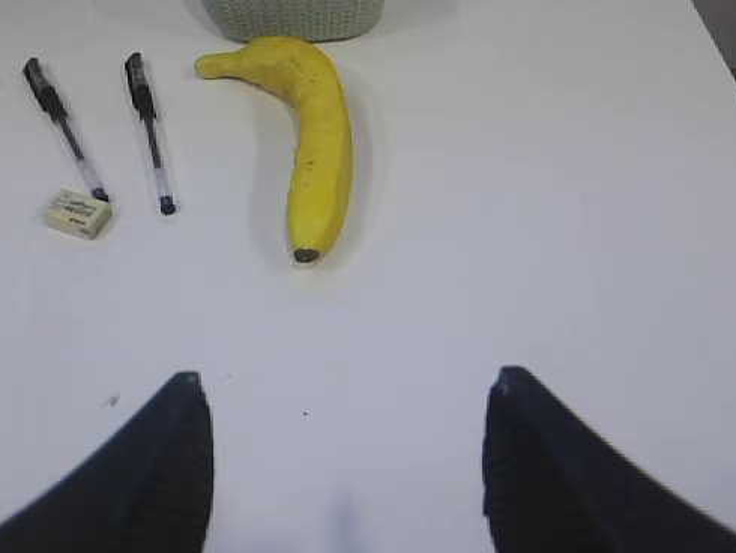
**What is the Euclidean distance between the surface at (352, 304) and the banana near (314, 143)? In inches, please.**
3.8 in

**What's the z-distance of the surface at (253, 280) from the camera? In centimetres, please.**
40.8 cm

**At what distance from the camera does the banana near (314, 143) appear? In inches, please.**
16.5 in

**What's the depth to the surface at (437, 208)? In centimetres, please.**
44.1 cm

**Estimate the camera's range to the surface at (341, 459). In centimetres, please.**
35.0 cm

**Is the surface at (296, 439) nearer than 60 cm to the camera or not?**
yep

